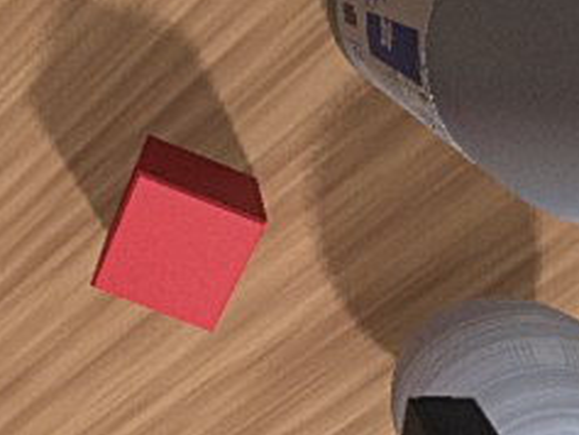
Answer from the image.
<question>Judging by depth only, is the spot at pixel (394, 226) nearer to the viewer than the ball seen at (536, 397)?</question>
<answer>nope</answer>
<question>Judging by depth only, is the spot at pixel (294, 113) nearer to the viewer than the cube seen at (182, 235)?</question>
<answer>nope</answer>
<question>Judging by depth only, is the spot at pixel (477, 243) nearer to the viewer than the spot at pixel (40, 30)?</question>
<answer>nope</answer>
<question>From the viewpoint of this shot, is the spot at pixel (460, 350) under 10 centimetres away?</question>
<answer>nope</answer>
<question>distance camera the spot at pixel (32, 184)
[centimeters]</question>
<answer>approximately 19.5 centimetres</answer>
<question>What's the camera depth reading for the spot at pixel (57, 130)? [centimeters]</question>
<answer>approximately 19.0 centimetres</answer>
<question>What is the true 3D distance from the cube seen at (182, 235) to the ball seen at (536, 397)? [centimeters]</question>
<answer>approximately 9.5 centimetres</answer>
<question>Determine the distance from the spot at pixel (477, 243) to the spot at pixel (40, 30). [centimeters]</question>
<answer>approximately 15.0 centimetres</answer>
